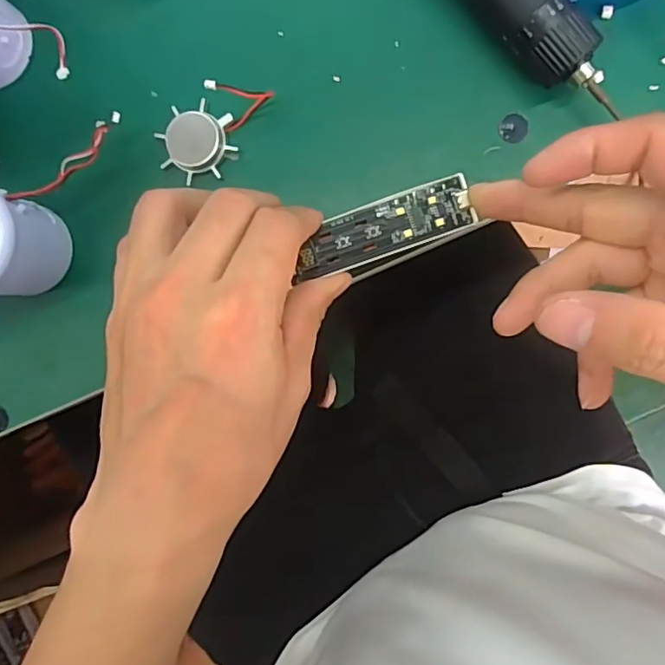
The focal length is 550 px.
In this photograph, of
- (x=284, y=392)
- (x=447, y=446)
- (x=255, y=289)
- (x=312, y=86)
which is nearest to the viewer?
(x=255, y=289)

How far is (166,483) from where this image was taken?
205 mm

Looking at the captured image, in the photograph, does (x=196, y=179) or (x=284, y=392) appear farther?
(x=196, y=179)

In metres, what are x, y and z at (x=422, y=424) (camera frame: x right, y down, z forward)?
(0.073, 0.071, 0.438)

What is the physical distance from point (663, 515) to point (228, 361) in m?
0.431

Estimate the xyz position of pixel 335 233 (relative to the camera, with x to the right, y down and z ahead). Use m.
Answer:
(0.002, -0.048, 0.259)

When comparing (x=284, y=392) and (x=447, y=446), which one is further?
(x=447, y=446)

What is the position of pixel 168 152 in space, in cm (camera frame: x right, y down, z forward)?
(-8.8, -9.9, 29.7)

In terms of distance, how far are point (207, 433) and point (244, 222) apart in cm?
8.0

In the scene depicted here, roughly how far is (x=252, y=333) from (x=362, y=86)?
17.4 cm

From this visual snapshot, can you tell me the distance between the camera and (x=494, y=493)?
43.2 cm

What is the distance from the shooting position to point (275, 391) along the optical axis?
0.206m

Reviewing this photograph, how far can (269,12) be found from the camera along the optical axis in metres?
0.295

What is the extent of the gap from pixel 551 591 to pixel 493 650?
0.155 feet

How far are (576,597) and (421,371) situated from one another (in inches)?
7.66

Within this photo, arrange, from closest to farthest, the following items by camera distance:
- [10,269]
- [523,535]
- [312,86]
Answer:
[10,269] < [312,86] < [523,535]

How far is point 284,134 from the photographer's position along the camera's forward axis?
0.301 meters

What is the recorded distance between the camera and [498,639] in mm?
283

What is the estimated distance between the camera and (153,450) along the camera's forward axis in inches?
8.07

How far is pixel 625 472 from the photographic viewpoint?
0.453 meters

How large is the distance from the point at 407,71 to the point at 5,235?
215 mm

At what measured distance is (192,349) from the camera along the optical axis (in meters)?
0.193

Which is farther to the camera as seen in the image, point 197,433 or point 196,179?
point 196,179
